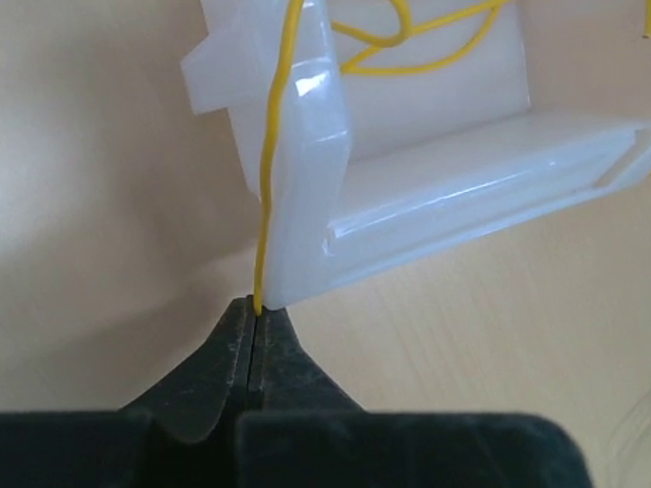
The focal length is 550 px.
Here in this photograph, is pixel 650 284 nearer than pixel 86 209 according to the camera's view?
No

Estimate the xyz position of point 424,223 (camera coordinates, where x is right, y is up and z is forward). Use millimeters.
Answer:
(23, 5, 132)

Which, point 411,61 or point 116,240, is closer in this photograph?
point 116,240

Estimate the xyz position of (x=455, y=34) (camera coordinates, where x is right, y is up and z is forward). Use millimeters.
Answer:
(40, 64, 173)

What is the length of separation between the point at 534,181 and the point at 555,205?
0.058 ft

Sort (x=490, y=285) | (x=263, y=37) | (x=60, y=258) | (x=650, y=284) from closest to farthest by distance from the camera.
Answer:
(x=263, y=37) → (x=60, y=258) → (x=490, y=285) → (x=650, y=284)

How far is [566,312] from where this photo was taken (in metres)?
0.218

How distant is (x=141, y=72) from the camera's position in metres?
0.141

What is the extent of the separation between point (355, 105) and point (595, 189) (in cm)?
7.1

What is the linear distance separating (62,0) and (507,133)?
0.126 m

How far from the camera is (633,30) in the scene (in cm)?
15.2

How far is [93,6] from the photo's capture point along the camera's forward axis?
0.134 metres

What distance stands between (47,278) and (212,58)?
7.3 cm

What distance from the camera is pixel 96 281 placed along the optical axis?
146 millimetres

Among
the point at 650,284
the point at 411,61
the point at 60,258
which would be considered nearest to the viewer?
the point at 60,258

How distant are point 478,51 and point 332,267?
0.096 meters

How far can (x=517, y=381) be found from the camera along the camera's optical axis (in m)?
0.215

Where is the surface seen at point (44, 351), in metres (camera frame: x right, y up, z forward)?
(-0.077, -0.029, 0.144)

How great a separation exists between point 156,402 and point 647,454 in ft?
0.829

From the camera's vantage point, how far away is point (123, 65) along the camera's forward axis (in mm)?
139

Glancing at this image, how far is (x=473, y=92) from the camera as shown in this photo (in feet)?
0.590

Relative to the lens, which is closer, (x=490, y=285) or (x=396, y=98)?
(x=396, y=98)

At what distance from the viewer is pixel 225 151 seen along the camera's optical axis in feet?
0.504
